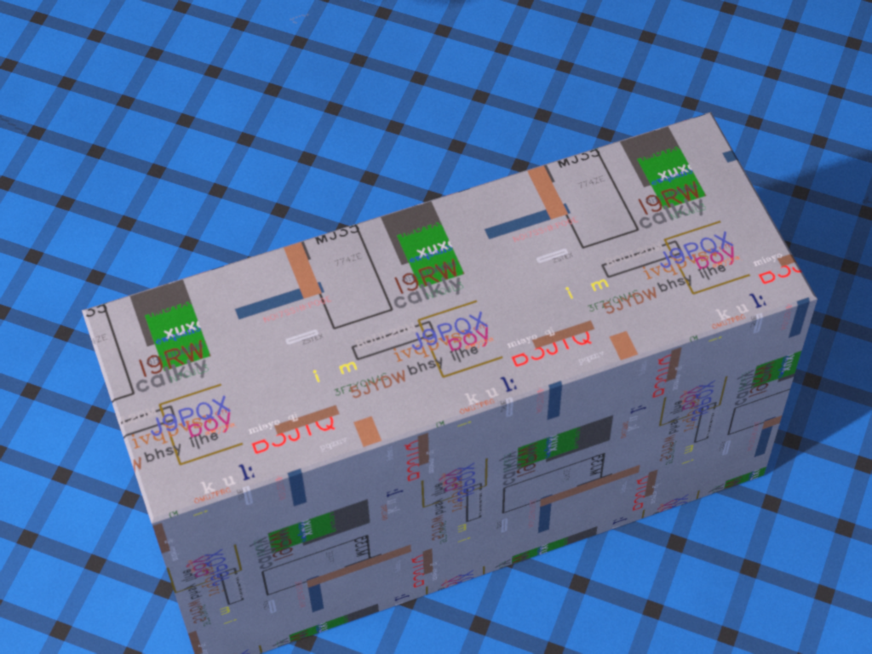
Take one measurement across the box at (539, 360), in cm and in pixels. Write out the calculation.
True size ≈ 16.2 cm
Opposite edges: (141, 491), (803, 274)
Size in pixels = sqrt((803 - 141)^2 + (491 - 274)^2) = 697 px
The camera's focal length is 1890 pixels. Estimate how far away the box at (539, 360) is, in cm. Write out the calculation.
Distance from the camera = focal length * true size / size in pixels = 1890 * 16.2 / 697 = 43.9 cm
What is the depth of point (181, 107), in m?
0.595
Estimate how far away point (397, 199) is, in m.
0.576
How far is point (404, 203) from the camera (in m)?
0.575
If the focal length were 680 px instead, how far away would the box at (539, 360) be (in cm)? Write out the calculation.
Distance from the camera = focal length * true size / size in pixels = 680 * 16.2 / 697 = 15.8 cm
